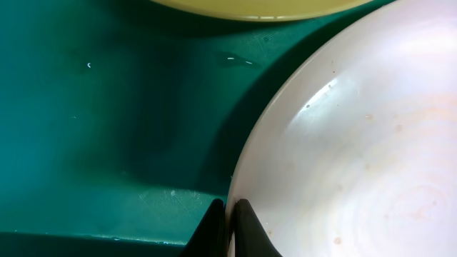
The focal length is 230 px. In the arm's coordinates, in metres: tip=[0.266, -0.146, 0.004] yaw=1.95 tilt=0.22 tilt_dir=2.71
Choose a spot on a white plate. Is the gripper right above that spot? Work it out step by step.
White plate: pixel (345, 178)
Going straight down, the gripper lands at: (224, 196)
Offset right in the image ≈ 0.056 m
Offset up in the image ≈ 0.008 m
Image right, in the arm's axes = (cos(yaw), sin(yaw)) = (cos(1.95), sin(1.95)) = (-0.370, 0.929)
Image up, in the arm's axes = (-sin(yaw), cos(yaw)) = (-0.929, -0.370)
Move = offset right × image right + offset up × image up = 0.056 × (-0.370, 0.929) + 0.008 × (-0.929, -0.370) = (-0.028, 0.049) m
Target = tip + move = (0.266, -0.146) + (-0.028, 0.049) = (0.238, -0.097) m
Distance to move = √((-0.028)² + 0.049²) = 0.056 m
Lined up (within 0.02 m)? 0.056 ≥ 0.02, so no
